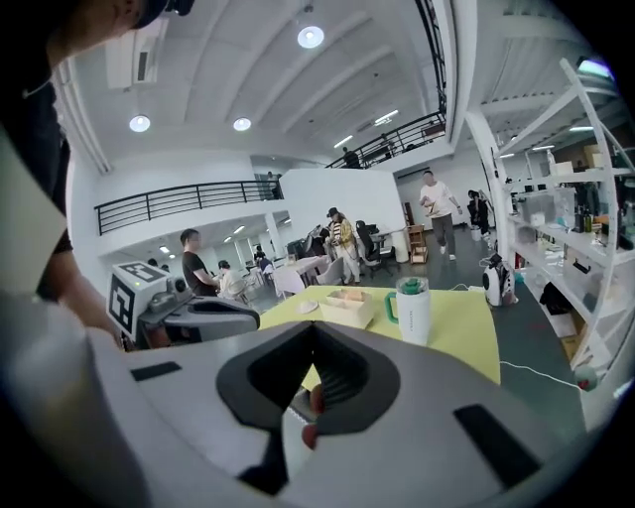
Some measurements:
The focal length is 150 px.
**From this vantage point, how far off is the point at (432, 187)?
[A] 229 cm [B] 104 cm**
[A] 229 cm

**what is distance between the point at (344, 133) and the point at (298, 281)
[A] 1410 cm [B] 858 cm**
[B] 858 cm

**How far apart are the point at (367, 185) and the point at (373, 246) in real space, point to point?
[A] 348 cm [B] 736 cm [C] 78 cm [D] 164 cm**
[D] 164 cm

**Tell me the distance between the camera and the point at (312, 172).
[A] 451 cm [B] 678 cm [C] 300 cm [D] 1021 cm**
[A] 451 cm

**depth of the point at (367, 185)
[A] 1629 cm [B] 757 cm [C] 352 cm [D] 164 cm**
[C] 352 cm

